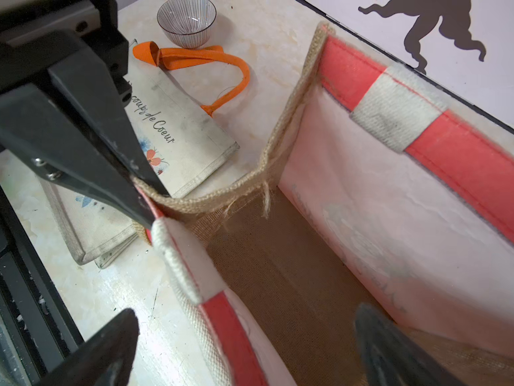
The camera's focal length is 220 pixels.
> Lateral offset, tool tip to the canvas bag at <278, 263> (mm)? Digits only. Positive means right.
43
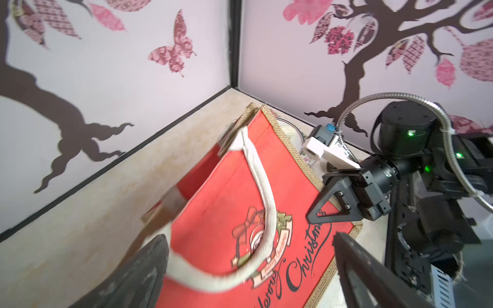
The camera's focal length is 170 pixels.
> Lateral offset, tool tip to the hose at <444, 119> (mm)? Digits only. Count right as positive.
260
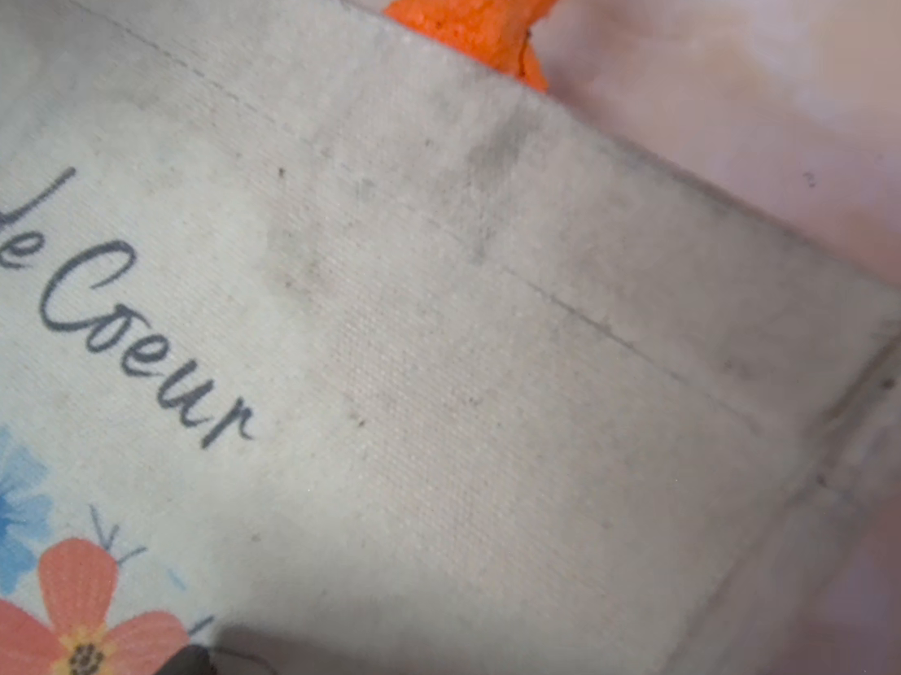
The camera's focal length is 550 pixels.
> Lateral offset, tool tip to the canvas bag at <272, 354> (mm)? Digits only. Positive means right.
-33
